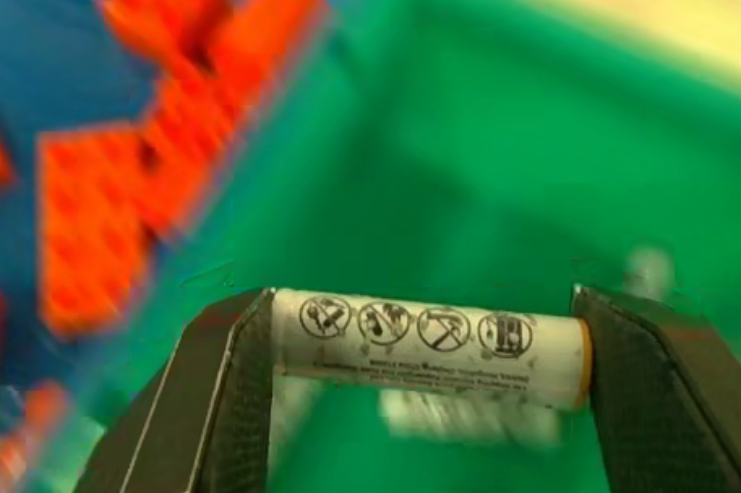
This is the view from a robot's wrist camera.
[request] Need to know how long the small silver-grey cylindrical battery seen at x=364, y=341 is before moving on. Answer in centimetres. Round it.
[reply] It's 5 centimetres long.
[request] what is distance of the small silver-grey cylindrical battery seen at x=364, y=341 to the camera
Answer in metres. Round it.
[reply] The small silver-grey cylindrical battery seen at x=364, y=341 sits about 0.10 metres away.
